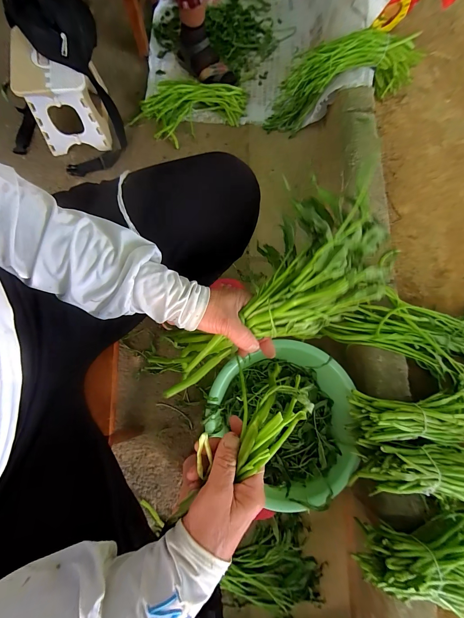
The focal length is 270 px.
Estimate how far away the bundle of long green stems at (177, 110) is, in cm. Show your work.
Endpoints: (140, 102), (244, 115)
Physical span ≈ 33.7 cm
Apparent span = √((244 - 140)² + (115 - 102)²) = 105 px
Distance = focal length · physical span / apparent span = 270 · 33.7 / 105 = 86.7 cm
